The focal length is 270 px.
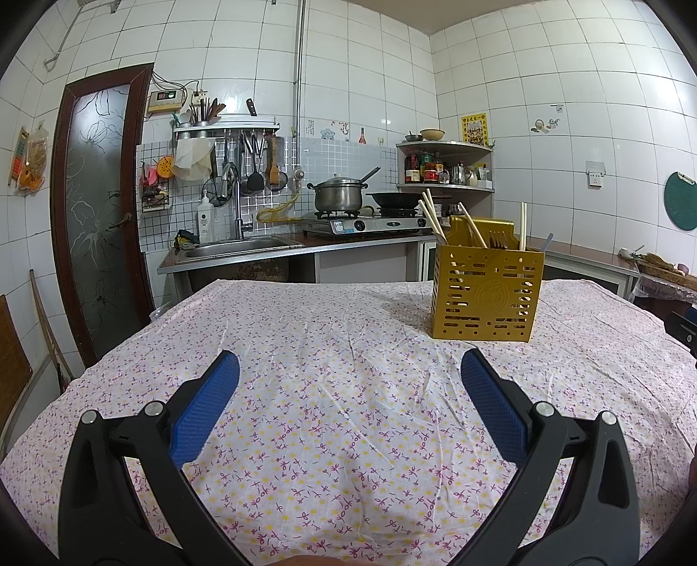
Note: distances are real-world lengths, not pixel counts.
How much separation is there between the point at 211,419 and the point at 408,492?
147 millimetres

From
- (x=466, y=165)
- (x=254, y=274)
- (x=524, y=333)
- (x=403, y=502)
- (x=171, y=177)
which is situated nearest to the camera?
(x=403, y=502)

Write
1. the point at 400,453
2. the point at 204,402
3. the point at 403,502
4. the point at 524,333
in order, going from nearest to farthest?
the point at 204,402 < the point at 403,502 < the point at 400,453 < the point at 524,333

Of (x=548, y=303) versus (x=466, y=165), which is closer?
(x=548, y=303)

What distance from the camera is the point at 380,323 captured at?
1.302ft

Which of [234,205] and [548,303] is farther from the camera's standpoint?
[234,205]

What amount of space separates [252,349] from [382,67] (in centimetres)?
226.1

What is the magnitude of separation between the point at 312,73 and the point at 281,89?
0.872 feet

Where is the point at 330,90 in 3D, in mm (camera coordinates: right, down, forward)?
(-117, -1275, 1508)

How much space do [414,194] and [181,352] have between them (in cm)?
148.6

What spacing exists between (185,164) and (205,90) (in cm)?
53.8

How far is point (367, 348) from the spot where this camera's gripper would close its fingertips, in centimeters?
21.2

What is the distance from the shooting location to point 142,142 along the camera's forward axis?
1.006 metres

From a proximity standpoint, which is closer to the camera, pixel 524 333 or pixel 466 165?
pixel 524 333

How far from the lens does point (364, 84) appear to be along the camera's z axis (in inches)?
63.83

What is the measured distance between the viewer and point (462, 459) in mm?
161

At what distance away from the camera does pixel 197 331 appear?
0.360 meters

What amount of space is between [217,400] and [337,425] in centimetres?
15.3

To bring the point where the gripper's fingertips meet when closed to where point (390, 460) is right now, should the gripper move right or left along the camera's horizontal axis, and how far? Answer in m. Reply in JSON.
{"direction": "right", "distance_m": 0.032}

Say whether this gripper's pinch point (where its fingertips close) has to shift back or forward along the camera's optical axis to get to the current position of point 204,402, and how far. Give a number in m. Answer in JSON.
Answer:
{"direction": "back", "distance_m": 0.055}

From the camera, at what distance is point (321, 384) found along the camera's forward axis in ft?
0.861

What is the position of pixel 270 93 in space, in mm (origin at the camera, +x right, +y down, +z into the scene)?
(-476, -1132, 1315)

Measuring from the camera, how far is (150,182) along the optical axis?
3.510ft

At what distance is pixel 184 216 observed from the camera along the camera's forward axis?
1256 mm

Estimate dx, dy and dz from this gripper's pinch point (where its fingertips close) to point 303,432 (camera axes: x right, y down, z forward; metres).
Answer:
(-0.037, 0.095, 0.066)

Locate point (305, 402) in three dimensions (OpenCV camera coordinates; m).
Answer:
(-0.041, 0.119, 0.236)

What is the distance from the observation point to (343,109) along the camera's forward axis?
1594mm
